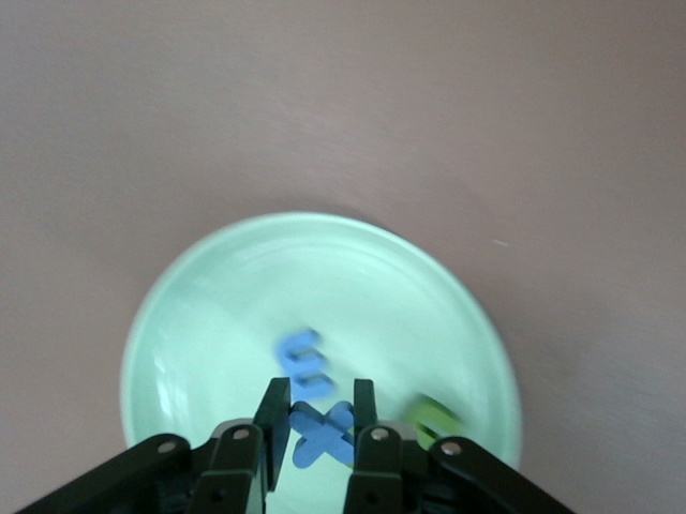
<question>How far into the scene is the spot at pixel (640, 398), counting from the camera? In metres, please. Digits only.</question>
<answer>0.203</answer>
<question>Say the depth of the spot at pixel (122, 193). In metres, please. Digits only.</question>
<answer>0.240</answer>
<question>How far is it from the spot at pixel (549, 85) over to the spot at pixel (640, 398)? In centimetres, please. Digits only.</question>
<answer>16.0</answer>
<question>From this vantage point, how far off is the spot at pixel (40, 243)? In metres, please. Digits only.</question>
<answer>0.251</answer>
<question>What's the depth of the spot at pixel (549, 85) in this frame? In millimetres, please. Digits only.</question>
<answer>200</answer>
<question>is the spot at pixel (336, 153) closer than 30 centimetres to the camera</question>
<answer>Yep.</answer>
